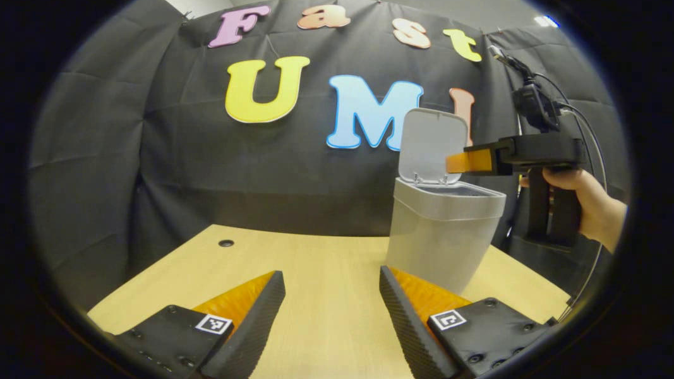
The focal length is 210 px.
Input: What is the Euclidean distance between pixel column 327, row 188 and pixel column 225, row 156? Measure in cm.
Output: 43
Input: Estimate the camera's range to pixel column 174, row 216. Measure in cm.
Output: 73
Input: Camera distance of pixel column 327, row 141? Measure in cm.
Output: 72
